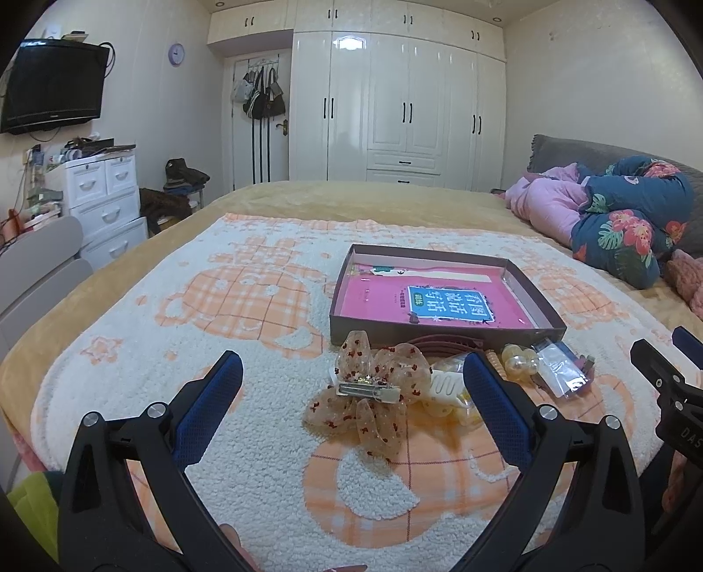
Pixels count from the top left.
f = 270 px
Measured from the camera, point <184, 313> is 12.6 inches away.
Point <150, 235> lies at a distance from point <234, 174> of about 82.7 inches.
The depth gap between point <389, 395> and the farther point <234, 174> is 113.8 inches.
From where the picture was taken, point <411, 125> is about 94.9 inches away.
